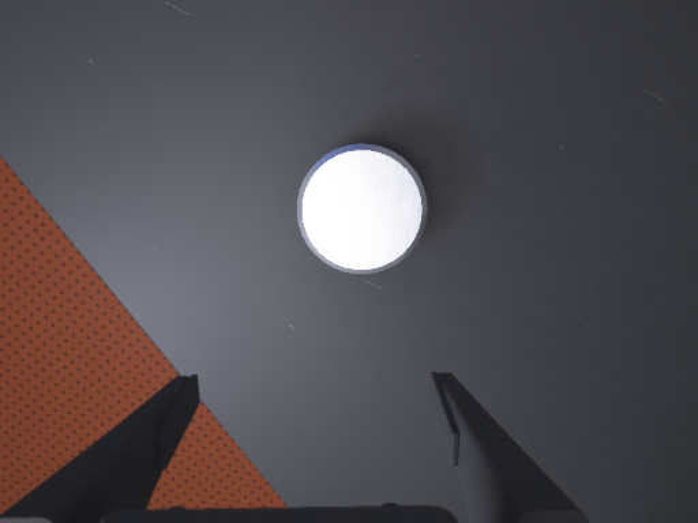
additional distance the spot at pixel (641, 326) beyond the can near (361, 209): 5 cm
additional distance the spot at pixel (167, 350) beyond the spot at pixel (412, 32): 5 cm
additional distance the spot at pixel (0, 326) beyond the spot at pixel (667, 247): 90 cm
